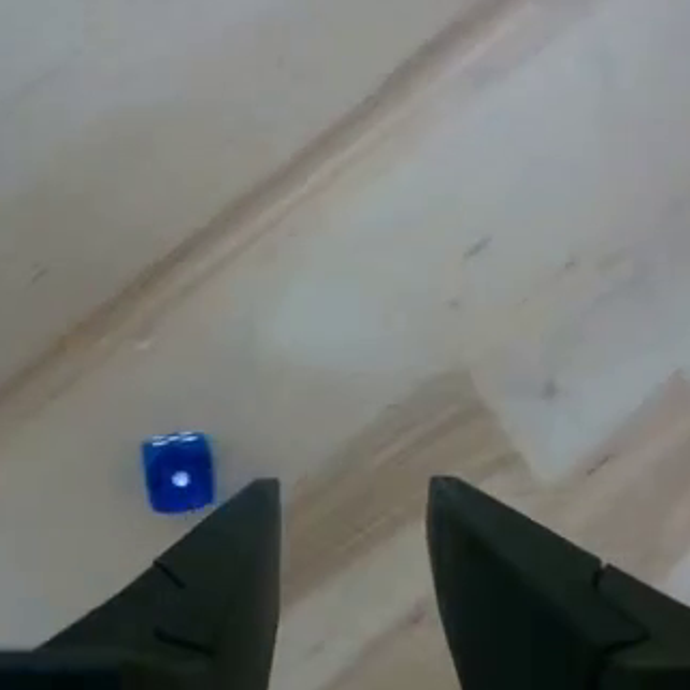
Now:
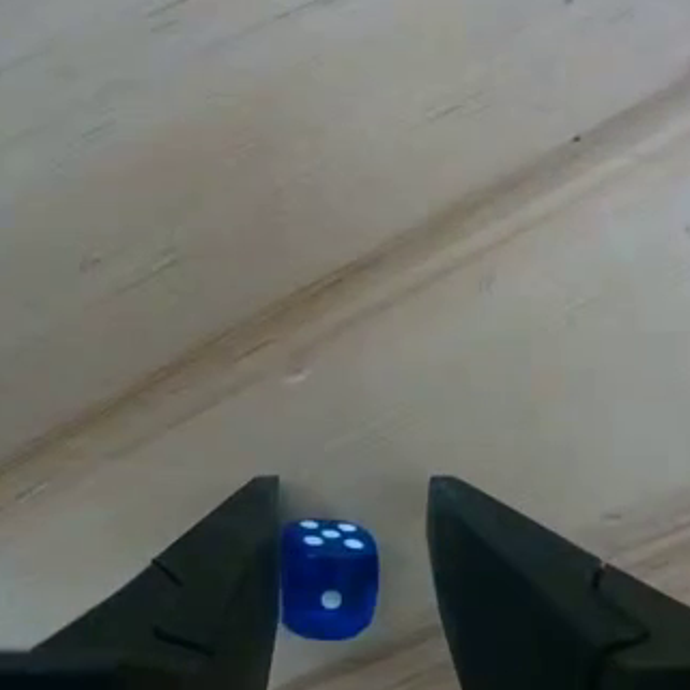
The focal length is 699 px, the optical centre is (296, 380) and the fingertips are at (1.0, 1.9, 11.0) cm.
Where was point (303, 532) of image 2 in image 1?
[154, 441]
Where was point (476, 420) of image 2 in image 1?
[282, 351]
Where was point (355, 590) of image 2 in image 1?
[200, 471]
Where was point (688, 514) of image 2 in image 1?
[448, 397]
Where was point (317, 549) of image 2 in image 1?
[162, 447]
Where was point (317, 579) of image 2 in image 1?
[168, 465]
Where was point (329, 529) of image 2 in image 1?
[174, 436]
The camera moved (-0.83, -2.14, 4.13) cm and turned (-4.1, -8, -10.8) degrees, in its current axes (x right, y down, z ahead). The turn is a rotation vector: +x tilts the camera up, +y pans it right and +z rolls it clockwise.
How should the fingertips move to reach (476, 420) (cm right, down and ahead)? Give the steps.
Same point in image 1: (282, 351)
Lens distortion: small
With the camera's turn undone = (282, 351) rotated by (4.1, 8, 10.8) degrees = (390, 308)
Disparity in y = 308 - 420 = -112 px
Pixels from centre = 308 - 380 = -72 px
Depth = (focal length · move down - pixels from centre · move ahead) / disparity = (699 · (-2.14) - (-72) · 4.13) / (-112) = (-1495.86 - (-297.36)) / (-112) = -1198.5 / (-112) = 10.7 cm
Right of the camera = (x - centre x) · depth / focal length = (476 - 296) · 10.7 / 699 = 2.8 cm
Down from the camera = (y - centre y) · depth / focal length = (420 - 380) · 10.7 / 699 = 0.6 cm
From the fingertips = (right, down, depth) - fingertips = (2.8, 0.6, 10.7) - (1.0, 1.9, 11.0) = (1.8, -1.3, -0.3) cm
Between the fingers? maybe
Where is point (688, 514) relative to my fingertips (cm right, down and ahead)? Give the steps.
Same point in image 1: (448, 397)
Lens distortion: small
With the camera's turn undone = (448, 397) rotated by (4.1, 8, 10.8) degrees = (552, 386)
Disparity in x = 552 - 688 = -136 px
Pixels from centre = 552 - 296 = 256 px
Depth = (focal length · move right - pixels from centre · move ahead) / disparity = (699 · (-0.83) - 256 · 4.13) / (-136) = (-580.17 - 1057.28) / (-136) = -1637.45 / (-136) = 12.0 cm
Right of the camera = (x - centre x) · depth / focal length = (688 - 296) · 12.0 / 699 = 6.7 cm
Down from the camera = (y - centre y) · depth / focal length = (514 - 380) · 12.0 / 699 = 2.3 cm
From the fingertips = (right, down, depth) - fingertips = (6.7, 2.3, 12.0) - (1.0, 1.9, 11.0) = (5.7, 0.4, 1.0) cm
Between the fingers? no
